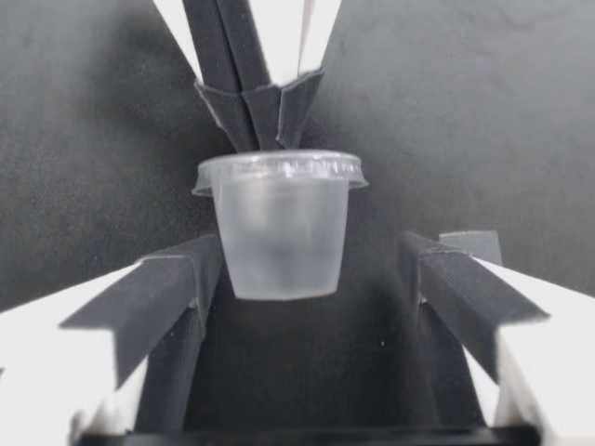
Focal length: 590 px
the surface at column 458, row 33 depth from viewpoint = 0.202 metres
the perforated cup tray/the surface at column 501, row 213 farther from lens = perforated cup tray not found
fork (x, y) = not in this picture
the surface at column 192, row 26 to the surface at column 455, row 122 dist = 0.094 metres
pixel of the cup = column 280, row 224
